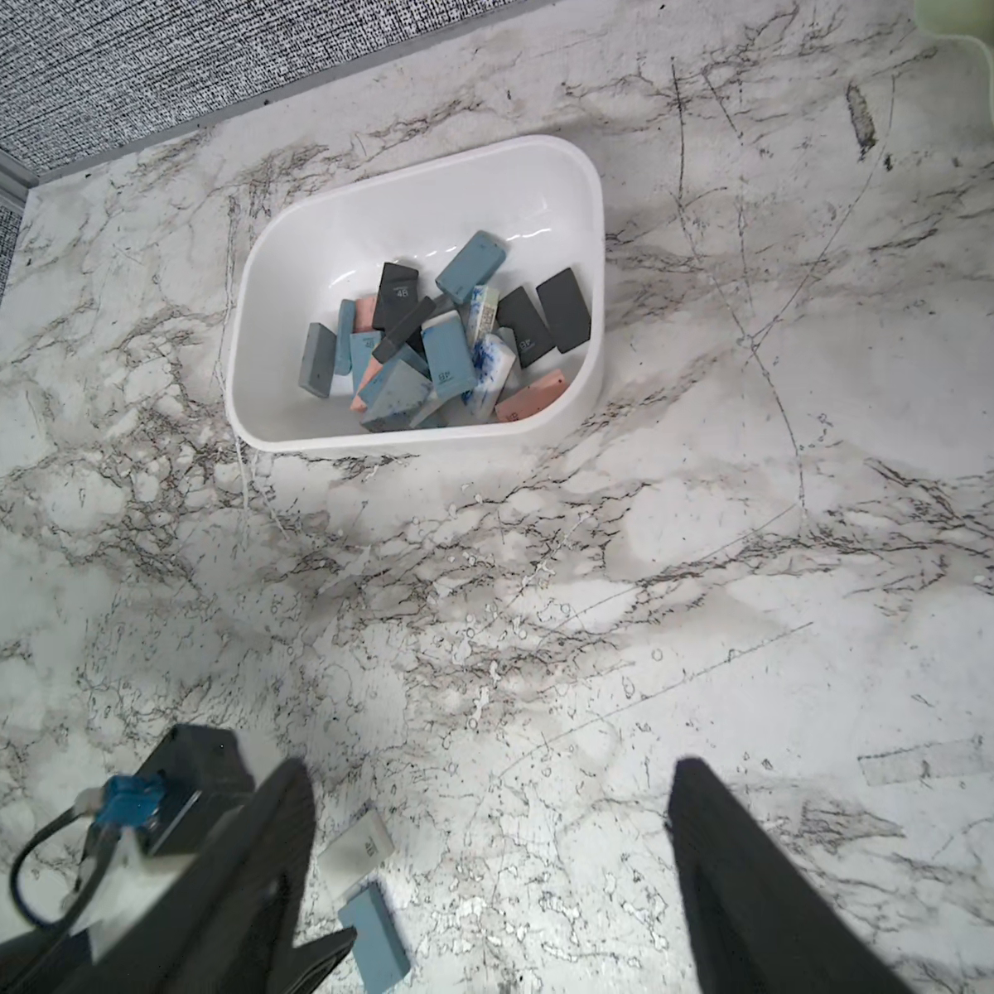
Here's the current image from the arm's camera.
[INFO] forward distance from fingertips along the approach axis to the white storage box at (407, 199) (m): 0.337
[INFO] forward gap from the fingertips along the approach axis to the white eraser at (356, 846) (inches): 5.6
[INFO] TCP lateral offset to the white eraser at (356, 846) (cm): left 8.4
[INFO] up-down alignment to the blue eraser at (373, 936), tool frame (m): down 0.261
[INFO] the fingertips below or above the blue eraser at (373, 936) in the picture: above
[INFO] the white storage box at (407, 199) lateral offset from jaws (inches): left 2.4
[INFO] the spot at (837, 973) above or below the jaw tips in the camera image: below
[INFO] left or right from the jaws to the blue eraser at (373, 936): left
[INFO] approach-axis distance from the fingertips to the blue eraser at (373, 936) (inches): 4.3
